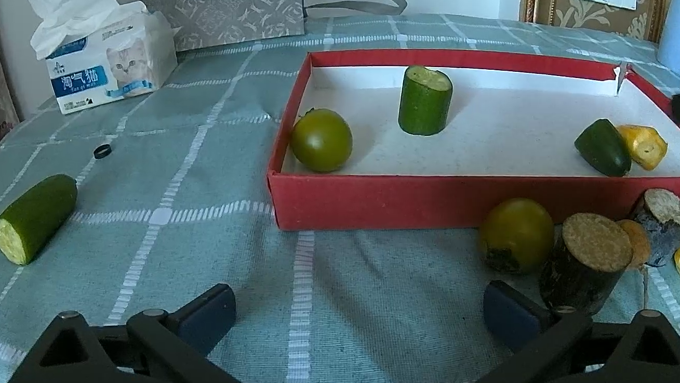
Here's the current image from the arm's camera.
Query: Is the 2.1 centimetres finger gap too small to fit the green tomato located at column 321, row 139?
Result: yes
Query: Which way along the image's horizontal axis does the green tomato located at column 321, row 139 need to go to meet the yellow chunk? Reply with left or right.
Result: right
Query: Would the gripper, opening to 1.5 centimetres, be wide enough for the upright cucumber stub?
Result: no
